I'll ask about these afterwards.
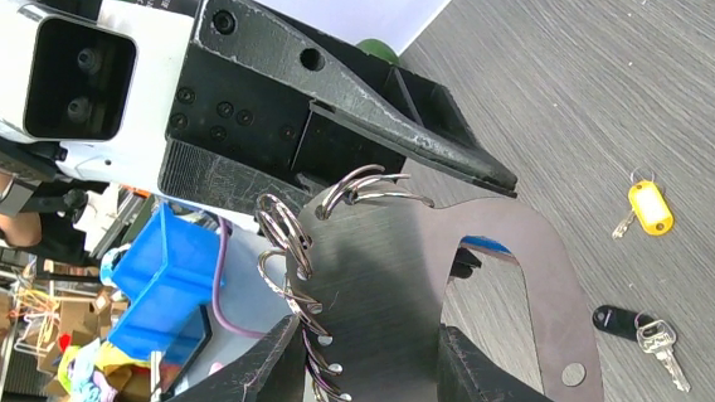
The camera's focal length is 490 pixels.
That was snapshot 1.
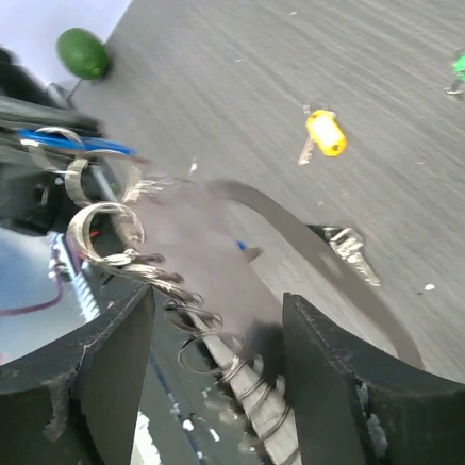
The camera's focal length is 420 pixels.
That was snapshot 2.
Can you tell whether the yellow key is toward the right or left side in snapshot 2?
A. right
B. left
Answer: A
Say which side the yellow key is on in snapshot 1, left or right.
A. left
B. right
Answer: B
